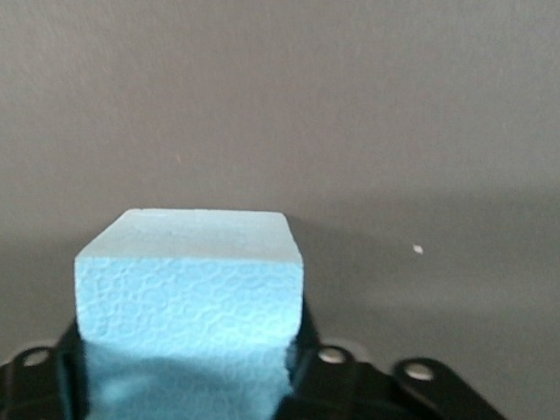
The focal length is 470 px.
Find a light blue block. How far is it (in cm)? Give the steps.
Location: (190, 292)
Opposite edges: (80, 326), (298, 326)
Apparent size = 298 − 80 = 218 px
Physical size ≈ 5.9 cm
Depth = focal length × physical size ÷ apparent size = 470 × 5.9 ÷ 218 = 12.7 cm
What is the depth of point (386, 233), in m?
0.18
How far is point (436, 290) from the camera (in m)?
0.18
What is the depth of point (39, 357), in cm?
11.5
